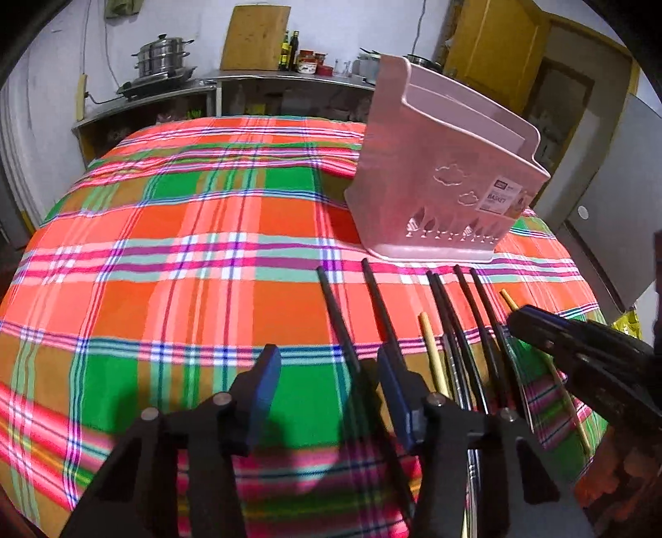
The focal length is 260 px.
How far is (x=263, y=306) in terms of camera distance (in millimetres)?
142

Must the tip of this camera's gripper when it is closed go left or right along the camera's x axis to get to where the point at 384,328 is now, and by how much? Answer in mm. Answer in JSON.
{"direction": "right", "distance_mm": 34}

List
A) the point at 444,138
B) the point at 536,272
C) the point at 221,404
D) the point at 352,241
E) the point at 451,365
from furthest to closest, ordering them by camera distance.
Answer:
the point at 536,272, the point at 352,241, the point at 451,365, the point at 444,138, the point at 221,404

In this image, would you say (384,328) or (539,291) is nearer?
(384,328)

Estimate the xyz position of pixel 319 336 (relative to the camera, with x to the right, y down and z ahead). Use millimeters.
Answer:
(-4, 29, 139)

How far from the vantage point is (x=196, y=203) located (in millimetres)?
184

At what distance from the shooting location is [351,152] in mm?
287

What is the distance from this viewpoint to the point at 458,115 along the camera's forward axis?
13.8 centimetres

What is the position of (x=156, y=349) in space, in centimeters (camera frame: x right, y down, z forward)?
(-9.2, 3.5, 11.2)

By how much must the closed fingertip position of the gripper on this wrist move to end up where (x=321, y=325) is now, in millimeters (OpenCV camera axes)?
(-3, -12, 12)

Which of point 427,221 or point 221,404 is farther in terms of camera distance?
point 427,221

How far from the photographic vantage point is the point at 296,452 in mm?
99

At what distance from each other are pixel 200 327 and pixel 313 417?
0.251 ft

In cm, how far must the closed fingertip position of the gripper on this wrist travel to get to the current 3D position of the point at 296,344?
1.6

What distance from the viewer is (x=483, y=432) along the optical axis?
2.40 inches

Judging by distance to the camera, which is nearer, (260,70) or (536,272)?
(536,272)

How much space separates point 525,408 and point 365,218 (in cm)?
18.9

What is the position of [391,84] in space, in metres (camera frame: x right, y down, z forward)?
(0.043, -0.133, 0.127)

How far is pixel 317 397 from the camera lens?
11.8 centimetres

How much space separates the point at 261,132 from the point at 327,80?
0.840 m

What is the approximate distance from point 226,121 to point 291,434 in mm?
469

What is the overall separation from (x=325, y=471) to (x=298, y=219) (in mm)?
168

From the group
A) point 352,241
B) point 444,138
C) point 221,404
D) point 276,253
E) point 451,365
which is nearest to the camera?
point 221,404

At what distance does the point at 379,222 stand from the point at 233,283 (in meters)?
0.106

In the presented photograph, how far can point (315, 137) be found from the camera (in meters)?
0.342

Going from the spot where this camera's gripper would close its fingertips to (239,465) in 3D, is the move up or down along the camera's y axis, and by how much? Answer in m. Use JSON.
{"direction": "down", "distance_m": 0.048}

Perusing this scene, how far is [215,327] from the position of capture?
0.421ft
